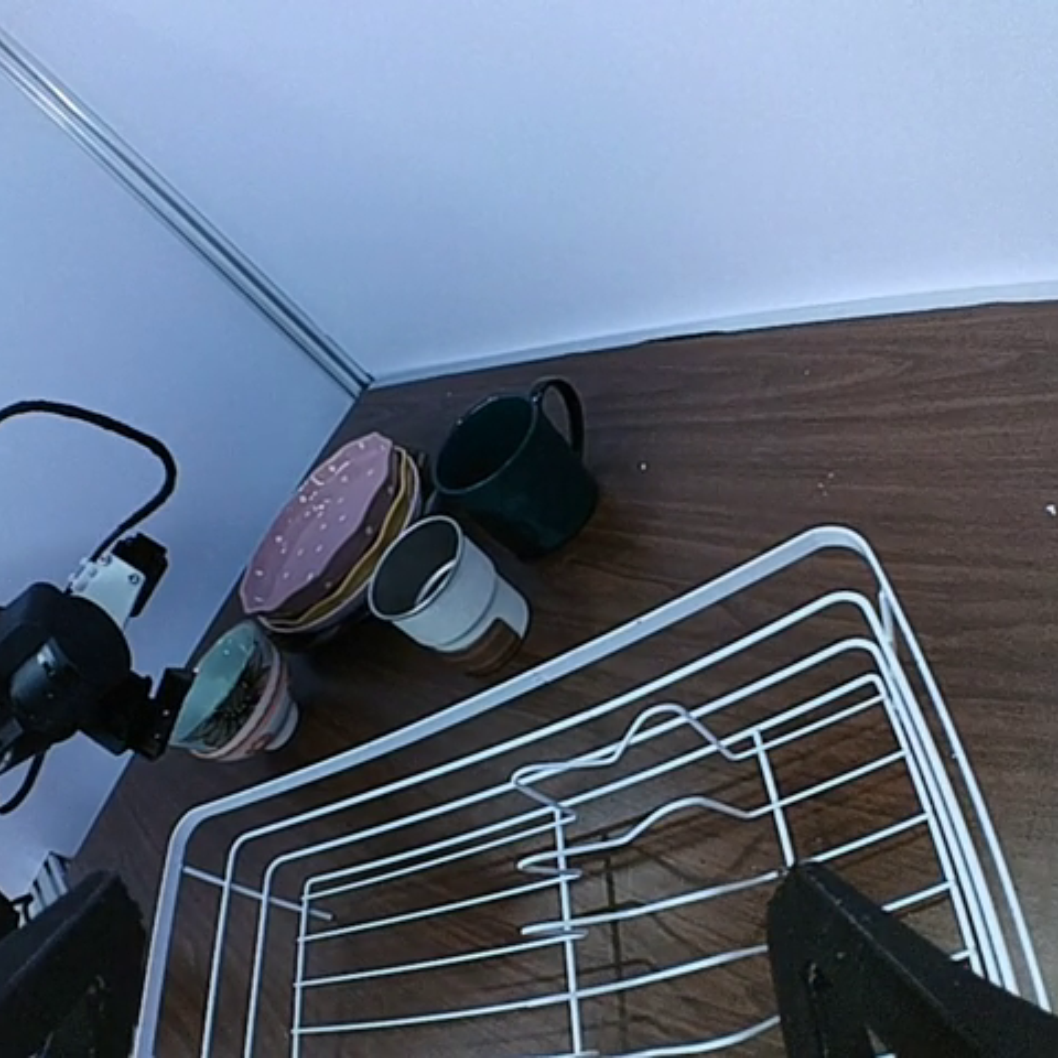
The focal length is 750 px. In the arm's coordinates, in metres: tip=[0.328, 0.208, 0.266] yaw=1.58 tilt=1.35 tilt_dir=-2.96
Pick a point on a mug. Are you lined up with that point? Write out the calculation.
Mug: at (510, 472)
Where the gripper would land if lowered straight down: (849, 1039)
Gap right in the image: about -0.080 m
Gap up in the image: about 0.349 m
Image right, in the arm's axes = (cos(yaw), sin(yaw)) = (cos(1.58), sin(1.58)) = (-0.009, 1.000)
Image up, in the arm's axes = (-sin(yaw), cos(yaw)) = (-1.000, -0.009)
Move = gap right * image right + gap up * image up = -0.080 * (-0.009, 1.000) + 0.349 * (-1.000, -0.009) = (-0.348, -0.083) m
Target = tip + move = (0.328, 0.208) + (-0.348, -0.083) = (-0.020, 0.125) m
Length of the move = sqrt((-0.348)^2 + (-0.083)^2) = 0.358 m
Lined up (within 0.02 m)? 0.358 >= 0.02, so no
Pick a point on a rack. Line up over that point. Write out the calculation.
Rack: at (545, 876)
Where the gripper would land if lowered straight down: (849, 1039)
Gap right in the image: about -0.134 m
Gap up in the image: about 0.125 m
Image right, in the arm's axes = (cos(yaw), sin(yaw)) = (cos(1.58), sin(1.58)) = (-0.009, 1.000)
Image up, in the arm's axes = (-sin(yaw), cos(yaw)) = (-1.000, -0.009)
Move = gap right * image right + gap up * image up = -0.134 * (-0.009, 1.000) + 0.125 * (-1.000, -0.009) = (-0.124, -0.135) m
Target = tip + move = (0.328, 0.208) + (-0.124, -0.135) = (0.204, 0.073) m
Length of the move = sqrt((-0.124)^2 + (-0.135)^2) = 0.183 m
Already lined up (within 0.02 m)? 0.183 >= 0.02, so no
